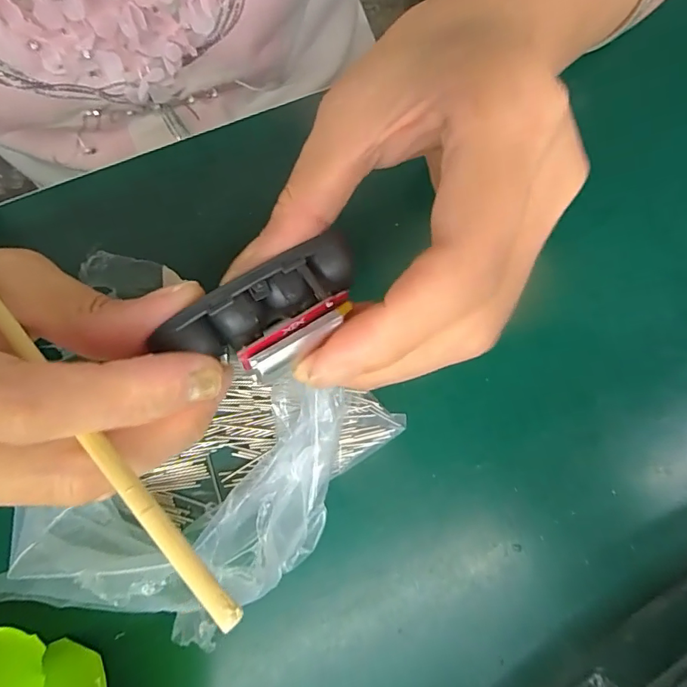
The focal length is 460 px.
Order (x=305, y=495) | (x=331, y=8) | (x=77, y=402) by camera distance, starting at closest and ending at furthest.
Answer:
(x=77, y=402) → (x=305, y=495) → (x=331, y=8)

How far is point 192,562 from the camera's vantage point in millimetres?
98

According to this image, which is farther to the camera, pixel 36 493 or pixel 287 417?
pixel 287 417

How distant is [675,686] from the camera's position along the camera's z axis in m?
0.13

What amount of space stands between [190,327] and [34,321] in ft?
0.14

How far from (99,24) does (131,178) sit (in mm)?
65

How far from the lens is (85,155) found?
260 millimetres

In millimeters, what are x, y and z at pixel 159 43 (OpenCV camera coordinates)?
(-84, -137, 208)

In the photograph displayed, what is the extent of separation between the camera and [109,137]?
26.1cm

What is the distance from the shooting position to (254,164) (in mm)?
251

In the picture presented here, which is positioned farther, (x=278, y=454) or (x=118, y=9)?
(x=118, y=9)

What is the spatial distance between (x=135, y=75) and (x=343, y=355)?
0.21m

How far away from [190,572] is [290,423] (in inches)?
2.43

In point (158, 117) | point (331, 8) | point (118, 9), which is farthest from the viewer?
point (331, 8)

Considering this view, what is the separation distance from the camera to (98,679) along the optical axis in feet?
0.54

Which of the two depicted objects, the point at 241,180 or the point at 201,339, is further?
the point at 241,180

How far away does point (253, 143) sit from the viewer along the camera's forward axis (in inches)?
9.79

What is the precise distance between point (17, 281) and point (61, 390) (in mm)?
50

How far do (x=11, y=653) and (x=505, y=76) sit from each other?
0.674 ft

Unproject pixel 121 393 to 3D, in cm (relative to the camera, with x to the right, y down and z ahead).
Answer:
(-4.9, 1.1, 10.2)

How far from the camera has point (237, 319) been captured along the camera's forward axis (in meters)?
0.13

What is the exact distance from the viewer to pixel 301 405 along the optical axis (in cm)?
15.4

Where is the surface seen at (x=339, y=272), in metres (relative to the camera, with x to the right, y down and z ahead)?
(-0.001, -0.021, 0.136)
